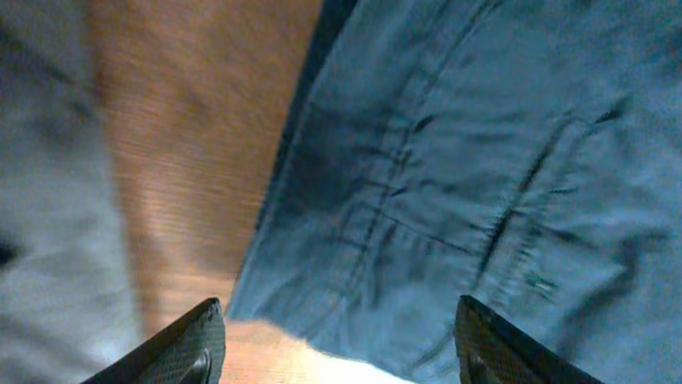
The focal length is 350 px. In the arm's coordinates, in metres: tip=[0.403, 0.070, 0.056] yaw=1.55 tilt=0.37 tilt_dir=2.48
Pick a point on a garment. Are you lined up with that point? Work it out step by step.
Garment: pixel (480, 165)
Going straight down, the gripper lands at: (306, 240)
Gap right in the image ≈ 0.092 m
Gap up in the image ≈ 0.034 m
Image right, in the arm's axes = (cos(yaw), sin(yaw)) = (cos(1.55), sin(1.55)) = (0.021, 1.000)
Image up, in the arm's axes = (-sin(yaw), cos(yaw)) = (-1.000, 0.021)
Move = gap right * image right + gap up * image up = 0.092 * (0.021, 1.000) + 0.034 * (-1.000, 0.021) = (-0.032, 0.093) m
New position = tip + move = (0.403, 0.070) + (-0.032, 0.093) = (0.371, 0.163) m
Length of the move = sqrt((-0.032)^2 + 0.093^2) = 0.098 m
Lined up (within 0.02 m)? 0.098 >= 0.02, so no
